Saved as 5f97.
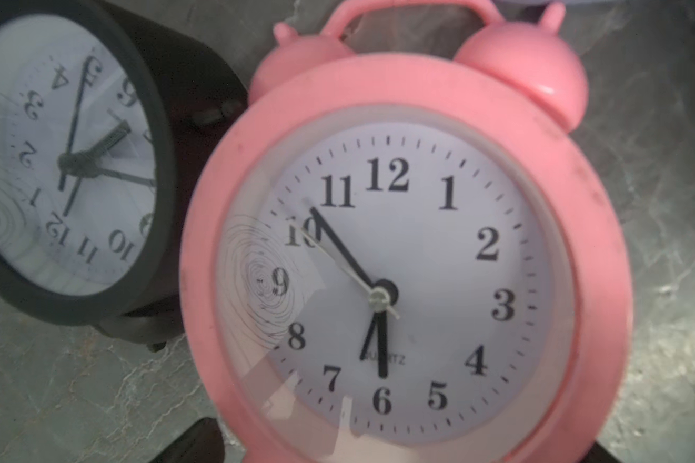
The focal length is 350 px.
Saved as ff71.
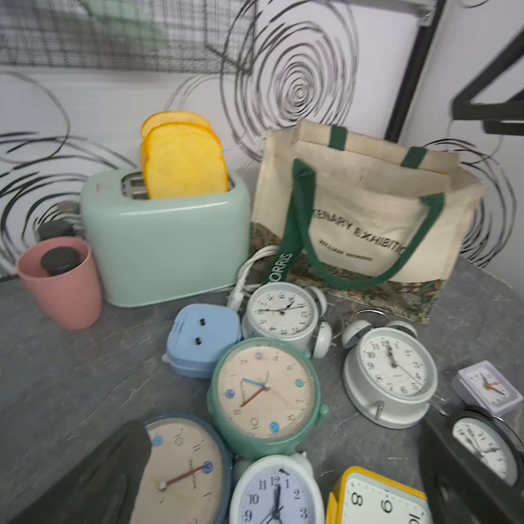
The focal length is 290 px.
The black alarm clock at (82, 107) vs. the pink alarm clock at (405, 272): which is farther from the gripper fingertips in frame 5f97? The black alarm clock.
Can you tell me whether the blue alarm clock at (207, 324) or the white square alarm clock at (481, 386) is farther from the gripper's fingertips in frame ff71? The white square alarm clock.
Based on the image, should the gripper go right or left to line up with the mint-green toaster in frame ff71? Left.
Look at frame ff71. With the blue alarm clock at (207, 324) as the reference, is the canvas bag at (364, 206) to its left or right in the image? Right.
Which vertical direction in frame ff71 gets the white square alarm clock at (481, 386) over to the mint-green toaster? Up.
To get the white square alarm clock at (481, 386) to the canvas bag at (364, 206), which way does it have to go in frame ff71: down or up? Up.
